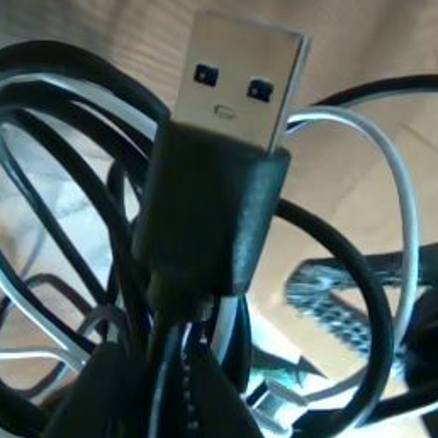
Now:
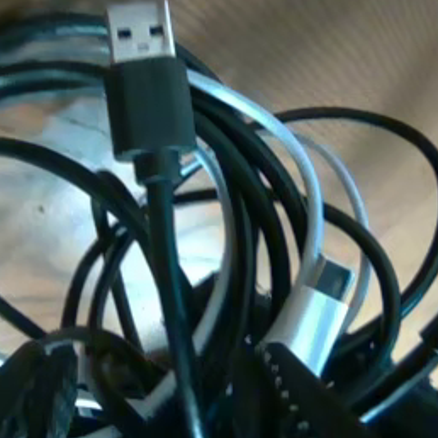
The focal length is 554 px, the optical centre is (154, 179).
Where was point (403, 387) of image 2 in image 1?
moved
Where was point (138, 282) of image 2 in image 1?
hidden
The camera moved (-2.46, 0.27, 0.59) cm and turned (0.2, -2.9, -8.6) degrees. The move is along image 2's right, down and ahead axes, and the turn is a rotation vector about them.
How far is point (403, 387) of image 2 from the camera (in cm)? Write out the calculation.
Match in image 1: it moved, so can't triangulate
Estimated depth ≈ 13.2 cm
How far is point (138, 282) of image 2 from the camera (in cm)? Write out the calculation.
Match in image 1: hidden, so can't triangulate
Estimated depth ≈ 31.3 cm
